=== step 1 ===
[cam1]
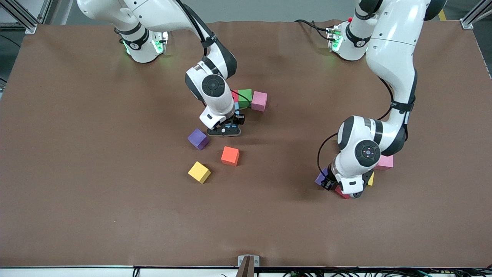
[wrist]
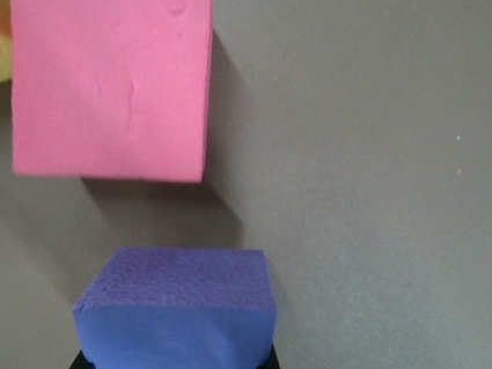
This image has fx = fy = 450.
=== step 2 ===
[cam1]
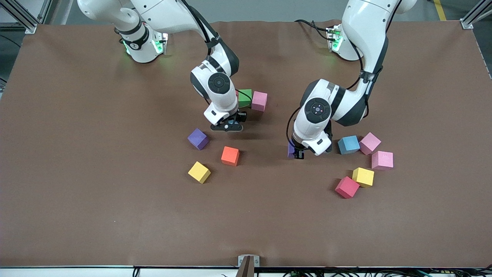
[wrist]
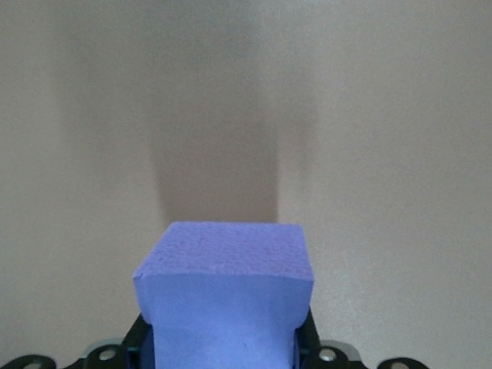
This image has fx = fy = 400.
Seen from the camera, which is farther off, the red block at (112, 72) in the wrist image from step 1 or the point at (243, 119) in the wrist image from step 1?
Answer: The point at (243, 119) in the wrist image from step 1.
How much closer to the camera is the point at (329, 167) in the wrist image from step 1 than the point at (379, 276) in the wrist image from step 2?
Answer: 3.5 centimetres.
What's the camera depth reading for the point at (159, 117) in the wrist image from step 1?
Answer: About 13.5 centimetres.
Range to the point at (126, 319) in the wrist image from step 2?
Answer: About 25.1 centimetres.
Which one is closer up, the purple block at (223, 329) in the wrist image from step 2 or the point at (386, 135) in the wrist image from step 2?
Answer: The purple block at (223, 329) in the wrist image from step 2.
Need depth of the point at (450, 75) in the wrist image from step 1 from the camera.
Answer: About 20.2 centimetres.
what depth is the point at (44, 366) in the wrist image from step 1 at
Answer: About 20.3 centimetres.
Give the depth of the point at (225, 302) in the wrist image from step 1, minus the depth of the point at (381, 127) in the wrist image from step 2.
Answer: -9.6 centimetres.
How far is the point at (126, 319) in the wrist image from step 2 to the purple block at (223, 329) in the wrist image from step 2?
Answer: About 14.1 centimetres.
